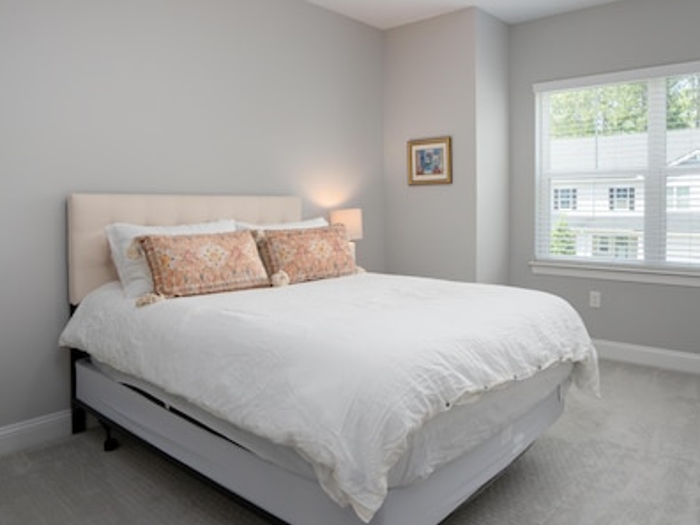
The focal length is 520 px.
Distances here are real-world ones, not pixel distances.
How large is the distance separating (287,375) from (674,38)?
11.7 ft

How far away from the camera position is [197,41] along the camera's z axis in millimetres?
3132

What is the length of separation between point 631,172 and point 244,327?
3212 millimetres

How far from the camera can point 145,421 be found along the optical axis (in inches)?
90.1

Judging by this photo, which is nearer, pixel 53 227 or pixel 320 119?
pixel 53 227

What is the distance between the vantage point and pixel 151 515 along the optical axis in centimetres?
206

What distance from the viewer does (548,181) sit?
4129 millimetres

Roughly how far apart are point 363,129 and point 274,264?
1839 millimetres

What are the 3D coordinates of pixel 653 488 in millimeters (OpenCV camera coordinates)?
(1242, 917, 2150)

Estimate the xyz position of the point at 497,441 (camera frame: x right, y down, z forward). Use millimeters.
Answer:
(550, 653, 1956)

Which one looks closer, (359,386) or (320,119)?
(359,386)

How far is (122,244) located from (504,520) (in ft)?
6.83

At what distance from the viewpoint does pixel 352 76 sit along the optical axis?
4.14 metres

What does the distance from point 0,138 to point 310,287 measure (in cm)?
161

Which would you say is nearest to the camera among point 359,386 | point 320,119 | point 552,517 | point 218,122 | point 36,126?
point 359,386

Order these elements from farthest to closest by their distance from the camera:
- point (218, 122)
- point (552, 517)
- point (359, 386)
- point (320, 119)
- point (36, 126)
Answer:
point (320, 119) > point (218, 122) > point (36, 126) > point (552, 517) > point (359, 386)

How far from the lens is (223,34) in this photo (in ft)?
10.7

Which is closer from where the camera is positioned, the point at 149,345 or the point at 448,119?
the point at 149,345

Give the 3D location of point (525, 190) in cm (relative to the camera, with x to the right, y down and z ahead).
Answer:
(146, -61, 420)

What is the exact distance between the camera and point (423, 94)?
13.5ft

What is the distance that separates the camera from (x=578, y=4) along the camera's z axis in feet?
12.0

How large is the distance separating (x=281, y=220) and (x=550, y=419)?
211 cm

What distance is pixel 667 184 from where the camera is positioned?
3587mm
